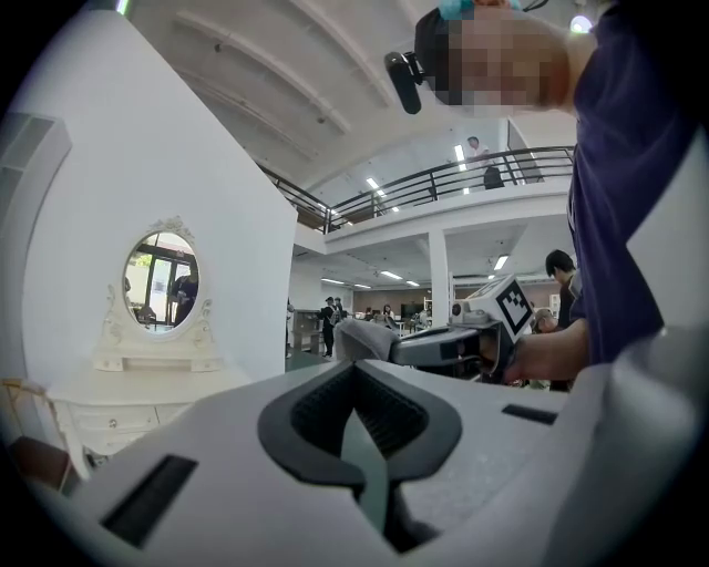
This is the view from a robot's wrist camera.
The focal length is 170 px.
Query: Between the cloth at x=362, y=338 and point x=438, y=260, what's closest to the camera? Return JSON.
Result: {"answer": "cloth at x=362, y=338"}
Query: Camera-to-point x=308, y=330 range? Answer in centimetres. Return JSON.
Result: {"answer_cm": 420}
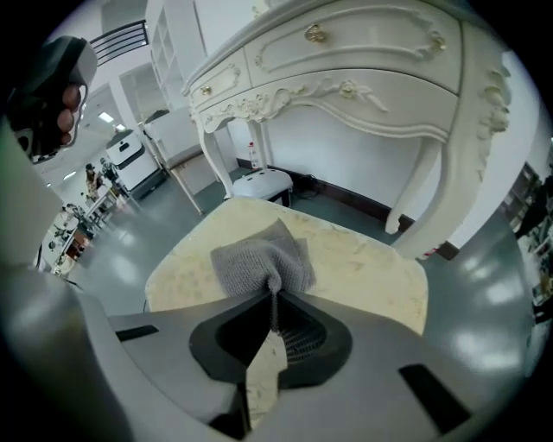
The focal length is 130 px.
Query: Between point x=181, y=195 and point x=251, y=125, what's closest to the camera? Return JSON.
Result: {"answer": "point x=251, y=125"}
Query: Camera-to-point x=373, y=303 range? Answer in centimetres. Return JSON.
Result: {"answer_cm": 10}
